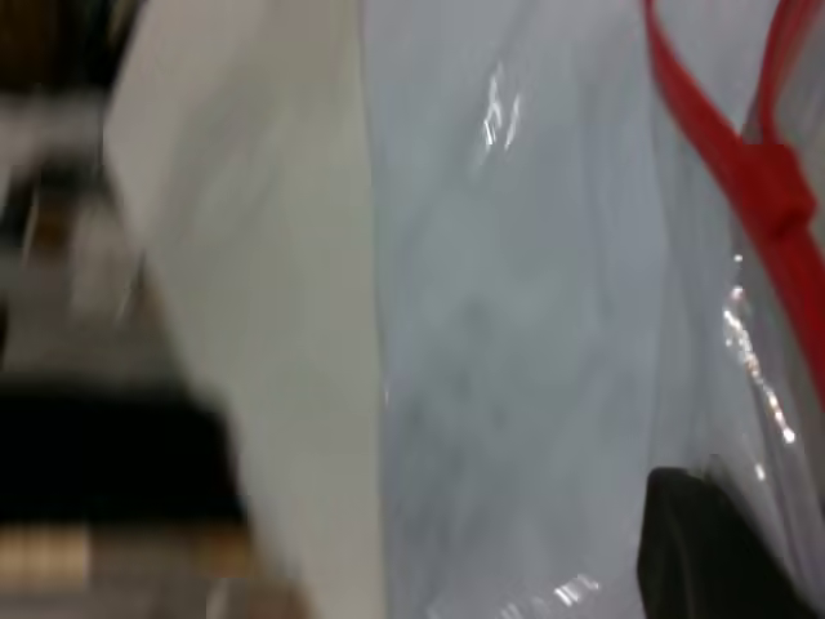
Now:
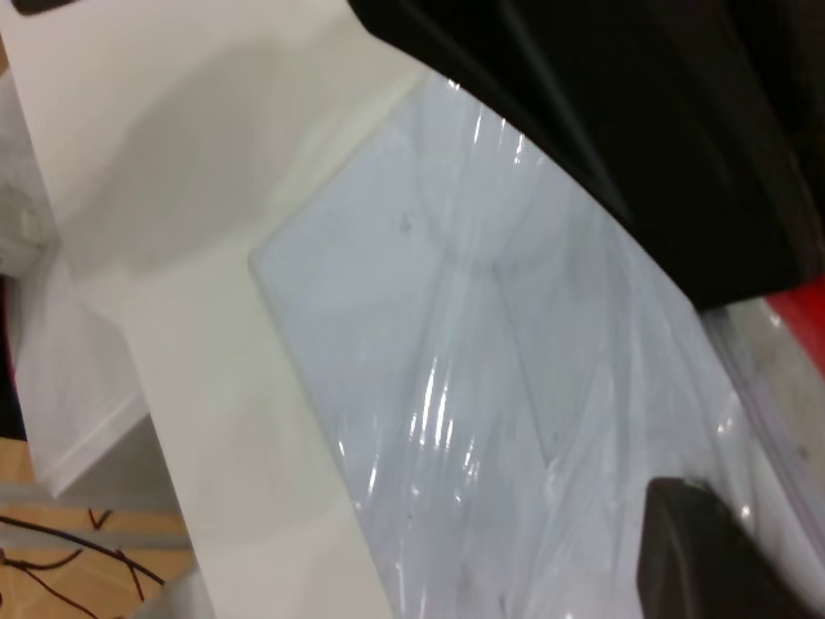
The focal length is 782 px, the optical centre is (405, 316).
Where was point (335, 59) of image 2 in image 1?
[338, 71]
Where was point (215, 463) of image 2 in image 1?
[303, 534]
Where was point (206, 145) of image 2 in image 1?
[254, 205]
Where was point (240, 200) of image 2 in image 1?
[286, 248]
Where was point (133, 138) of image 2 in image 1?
[203, 224]
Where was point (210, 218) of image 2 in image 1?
[266, 276]
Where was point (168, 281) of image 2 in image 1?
[243, 352]
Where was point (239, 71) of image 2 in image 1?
[268, 123]
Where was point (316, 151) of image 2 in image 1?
[337, 170]
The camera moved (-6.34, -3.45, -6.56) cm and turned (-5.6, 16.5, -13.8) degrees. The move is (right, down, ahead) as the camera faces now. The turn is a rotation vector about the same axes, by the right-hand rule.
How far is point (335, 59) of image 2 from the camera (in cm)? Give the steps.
Match in image 1: (338, 71)
Lens distortion: small
Without the rotation = (338, 71) rotated by (5.6, -16.5, 13.8) degrees = (172, -72)
Disparity in x = 172 - 335 = -163 px
Pixels from centre = 172 - 405 = -233 px
Depth = (focal length * move right - pixels from centre * move ahead) / disparity = (782 * (-6.34) - (-233) * (-6.56)) / (-163) = (-4957.88 - 1528.48) / (-163) = -6486.36 / (-163) = 39.8 cm
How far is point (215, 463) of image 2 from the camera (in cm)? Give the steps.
Match in image 1: (303, 534)
Lens distortion: small
Without the rotation = (303, 534) rotated by (5.6, -16.5, 13.8) degrees = (20, 409)
Disparity in x = 20 - 215 = -195 px
Pixels from centre = 20 - 405 = -385 px
Depth = (focal length * move right - pixels from centre * move ahead) / disparity = (782 * (-6.34) - (-385) * (-6.56)) / (-195) = (-4957.88 - 2525.6) / (-195) = -7483.48 / (-195) = 38.4 cm
